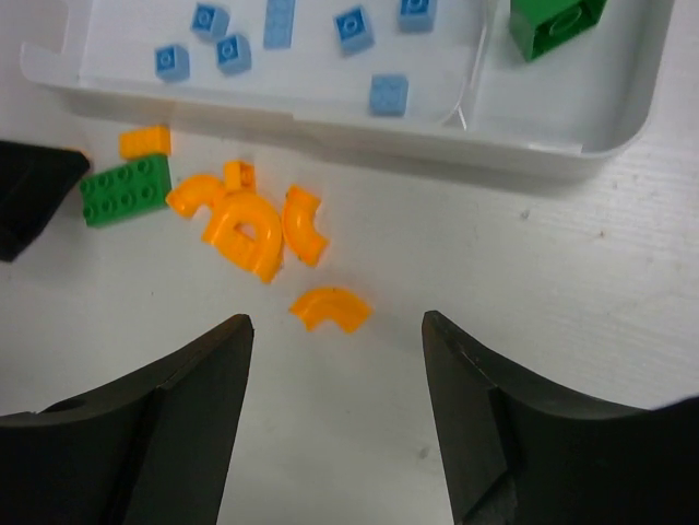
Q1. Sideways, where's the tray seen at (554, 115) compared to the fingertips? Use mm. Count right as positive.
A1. 96

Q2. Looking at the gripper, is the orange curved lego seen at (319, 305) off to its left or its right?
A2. left

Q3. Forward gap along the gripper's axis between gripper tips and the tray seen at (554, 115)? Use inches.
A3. 3.6

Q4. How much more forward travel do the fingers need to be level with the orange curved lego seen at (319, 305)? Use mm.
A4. 46

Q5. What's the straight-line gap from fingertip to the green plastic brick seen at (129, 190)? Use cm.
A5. 18.3

